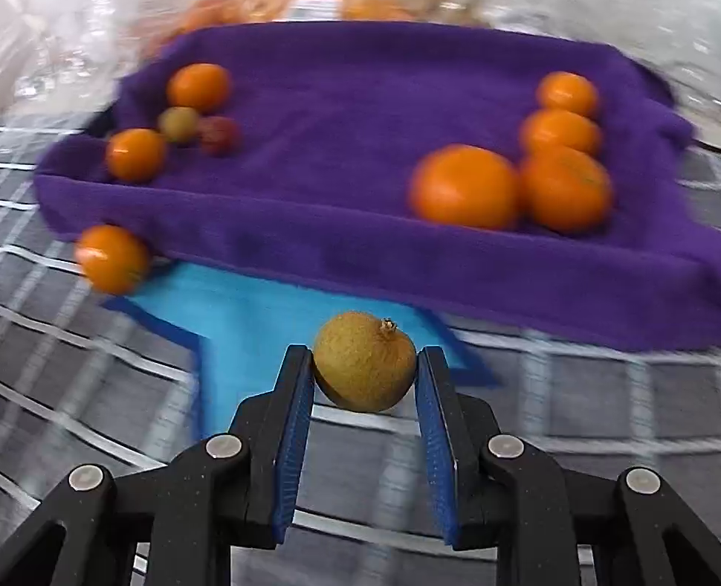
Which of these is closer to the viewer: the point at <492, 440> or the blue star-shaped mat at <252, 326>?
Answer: The point at <492, 440>
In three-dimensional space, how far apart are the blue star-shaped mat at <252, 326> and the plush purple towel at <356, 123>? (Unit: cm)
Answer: Approximately 14.1 cm
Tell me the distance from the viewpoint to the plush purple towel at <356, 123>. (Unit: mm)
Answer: Approximately 256 mm
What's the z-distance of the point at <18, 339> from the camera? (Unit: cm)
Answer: Approximately 18.1 cm
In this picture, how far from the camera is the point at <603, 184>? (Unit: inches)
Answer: Approximately 6.8 in
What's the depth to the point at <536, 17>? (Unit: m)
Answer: Approximately 0.281 m
